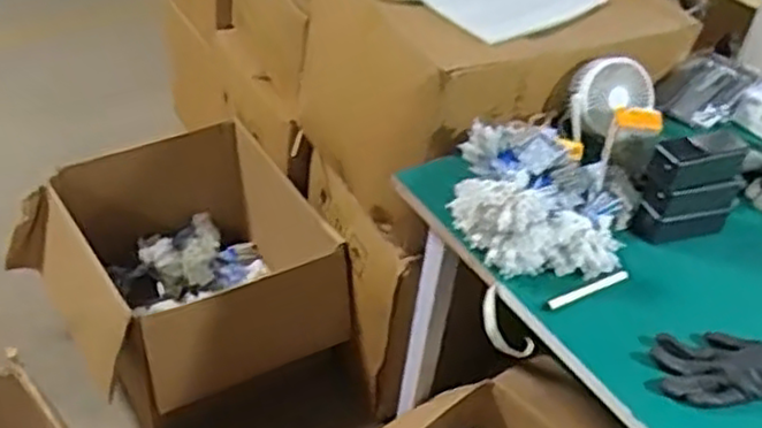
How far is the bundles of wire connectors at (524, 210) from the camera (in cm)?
107.8
